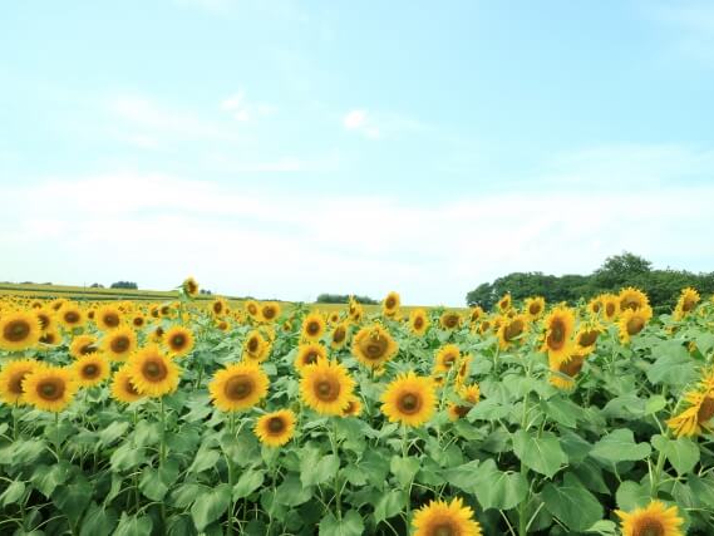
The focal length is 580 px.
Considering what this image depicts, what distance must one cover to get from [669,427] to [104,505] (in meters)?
3.85

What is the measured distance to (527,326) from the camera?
5.03 meters

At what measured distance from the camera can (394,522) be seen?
13.2 feet

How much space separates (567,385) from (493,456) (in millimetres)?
972

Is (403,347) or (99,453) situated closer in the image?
(99,453)

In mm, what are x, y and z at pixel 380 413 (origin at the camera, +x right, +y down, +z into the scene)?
(207, 1263, 5026)

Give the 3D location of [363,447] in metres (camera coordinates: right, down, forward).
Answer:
(0.04, 1.13, 3.64)

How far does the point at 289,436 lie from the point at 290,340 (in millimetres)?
4187

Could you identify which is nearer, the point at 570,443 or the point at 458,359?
the point at 570,443

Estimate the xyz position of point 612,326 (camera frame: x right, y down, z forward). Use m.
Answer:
(2.35, 0.54, 5.32)

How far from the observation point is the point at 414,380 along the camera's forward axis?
3.61 m

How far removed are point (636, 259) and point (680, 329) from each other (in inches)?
2247

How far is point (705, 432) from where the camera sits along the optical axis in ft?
10.2

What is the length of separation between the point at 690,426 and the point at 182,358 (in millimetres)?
4826

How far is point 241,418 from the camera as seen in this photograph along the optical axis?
4.46m

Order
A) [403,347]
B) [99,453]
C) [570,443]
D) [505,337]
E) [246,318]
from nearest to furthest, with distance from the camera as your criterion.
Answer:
[570,443]
[505,337]
[99,453]
[403,347]
[246,318]

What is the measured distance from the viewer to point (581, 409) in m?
3.42

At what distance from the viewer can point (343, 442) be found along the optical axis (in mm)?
3959

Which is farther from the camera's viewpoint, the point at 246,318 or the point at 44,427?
the point at 246,318

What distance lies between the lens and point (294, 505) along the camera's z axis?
3.67 metres

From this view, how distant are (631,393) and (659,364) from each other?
0.40m

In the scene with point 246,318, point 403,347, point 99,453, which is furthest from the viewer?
point 246,318

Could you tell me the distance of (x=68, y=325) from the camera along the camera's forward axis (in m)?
7.46
